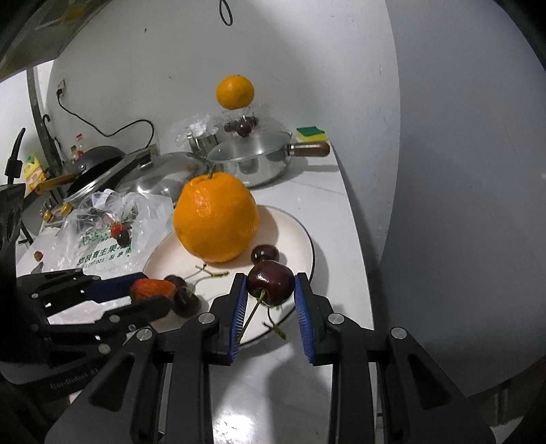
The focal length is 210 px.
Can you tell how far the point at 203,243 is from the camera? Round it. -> Roughly 19 cm from the viewpoint.
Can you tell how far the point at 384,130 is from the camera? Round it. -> Roughly 54 cm from the viewpoint.
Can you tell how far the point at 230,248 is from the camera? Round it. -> Roughly 19 cm from the viewpoint.
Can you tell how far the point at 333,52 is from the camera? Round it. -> Roughly 42 cm from the viewpoint.
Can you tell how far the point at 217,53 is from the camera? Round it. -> Roughly 46 cm from the viewpoint.
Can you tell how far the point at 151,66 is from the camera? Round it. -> Roughly 49 cm from the viewpoint.
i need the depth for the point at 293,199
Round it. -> Looks like 32 cm.
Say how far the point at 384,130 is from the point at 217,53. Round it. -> Roughly 56 cm in a straight line.
